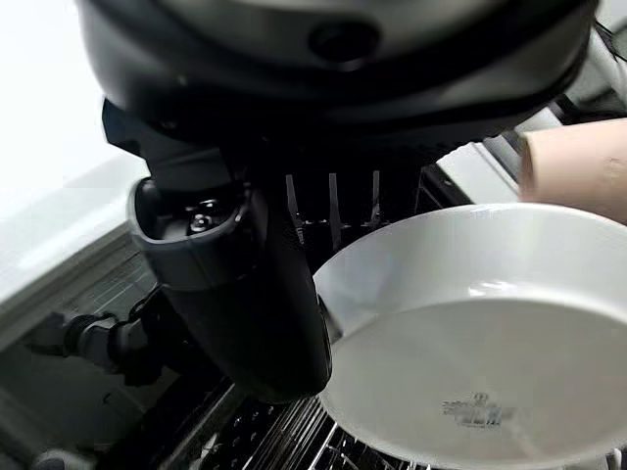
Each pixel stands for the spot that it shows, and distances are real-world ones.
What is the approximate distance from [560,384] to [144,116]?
0.16m

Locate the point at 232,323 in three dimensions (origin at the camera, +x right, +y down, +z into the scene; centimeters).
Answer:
(-1.8, 1.8, 6.8)

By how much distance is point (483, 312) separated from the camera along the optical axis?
9.6cm

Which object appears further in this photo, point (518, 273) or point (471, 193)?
point (471, 193)

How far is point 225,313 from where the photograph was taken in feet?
0.22

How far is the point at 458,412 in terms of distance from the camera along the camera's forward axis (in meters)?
0.14

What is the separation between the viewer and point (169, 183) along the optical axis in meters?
0.06

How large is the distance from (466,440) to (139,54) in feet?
0.68

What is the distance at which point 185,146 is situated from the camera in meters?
0.06

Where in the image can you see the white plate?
[461, 333]

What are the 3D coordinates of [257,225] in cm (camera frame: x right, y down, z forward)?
(-1.2, -0.4, 6.2)

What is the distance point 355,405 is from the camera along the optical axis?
0.14m

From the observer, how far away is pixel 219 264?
0.196 ft

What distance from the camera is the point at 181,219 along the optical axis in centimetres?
6.4

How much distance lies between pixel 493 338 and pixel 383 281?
4.7cm

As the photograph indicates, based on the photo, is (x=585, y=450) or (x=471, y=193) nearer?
(x=585, y=450)

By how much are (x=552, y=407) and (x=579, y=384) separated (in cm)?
2.1

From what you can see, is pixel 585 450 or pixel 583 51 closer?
pixel 583 51
